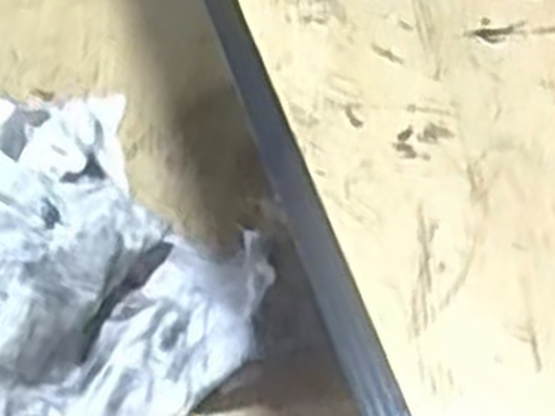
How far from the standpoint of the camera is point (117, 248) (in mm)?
601

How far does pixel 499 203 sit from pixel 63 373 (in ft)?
0.80

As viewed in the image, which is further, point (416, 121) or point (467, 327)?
point (416, 121)

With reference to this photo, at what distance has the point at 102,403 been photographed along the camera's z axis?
56.4 cm

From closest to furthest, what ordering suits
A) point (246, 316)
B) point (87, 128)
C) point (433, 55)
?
point (246, 316), point (87, 128), point (433, 55)

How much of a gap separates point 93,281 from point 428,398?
0.564 ft

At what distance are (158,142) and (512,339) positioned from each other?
25.0cm

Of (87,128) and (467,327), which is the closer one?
(467,327)

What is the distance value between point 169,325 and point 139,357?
25mm

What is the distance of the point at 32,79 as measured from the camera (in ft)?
2.50

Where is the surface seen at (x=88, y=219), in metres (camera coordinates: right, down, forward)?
(-0.097, 0.006, 0.618)

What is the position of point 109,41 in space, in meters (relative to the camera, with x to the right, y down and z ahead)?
(-0.107, -0.107, 0.761)

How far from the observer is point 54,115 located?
671mm

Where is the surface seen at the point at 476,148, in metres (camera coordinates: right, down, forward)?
(0.113, -0.034, 0.669)

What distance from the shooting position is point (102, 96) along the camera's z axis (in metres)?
0.73

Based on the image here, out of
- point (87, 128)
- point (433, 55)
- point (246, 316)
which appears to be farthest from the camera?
point (433, 55)

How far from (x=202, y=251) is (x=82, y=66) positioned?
18.1 cm

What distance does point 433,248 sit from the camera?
62.2 centimetres

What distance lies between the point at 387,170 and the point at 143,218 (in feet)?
0.46

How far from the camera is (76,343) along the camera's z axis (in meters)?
0.59

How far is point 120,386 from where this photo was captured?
56.7cm

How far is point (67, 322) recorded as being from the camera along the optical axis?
57.4 cm
